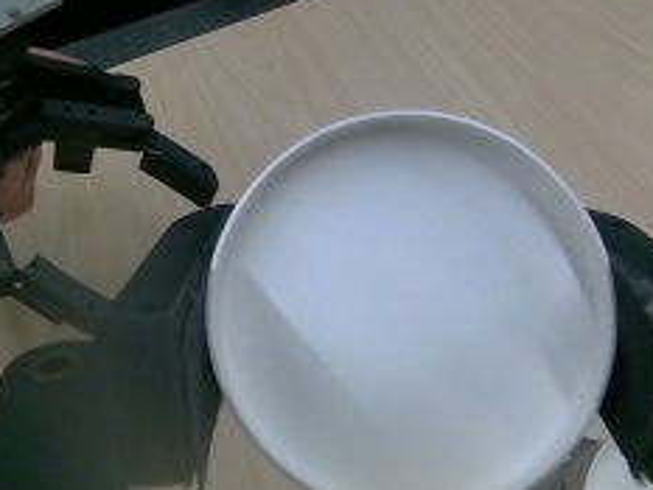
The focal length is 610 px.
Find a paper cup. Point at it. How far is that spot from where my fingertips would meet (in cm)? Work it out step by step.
Where the fingertips would meet: pixel (388, 247), depth ≈ 11.2 cm
Paper cup: pixel (410, 309), depth ≈ 8.2 cm
Ahead = object depth − fingertip depth = 8.2 − 11.2 = -3.0 cm
Right of the fingertips ≈ 0.0 cm
Down from the fingertips ≈ 0.7 cm
Straight-line distance = √(ahead² + right² + down²) = √((-3.0)² + 0.0² + 0.7²) = 3.1 cm
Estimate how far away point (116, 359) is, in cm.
6.9
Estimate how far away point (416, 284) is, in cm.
8.2
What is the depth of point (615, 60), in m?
0.44
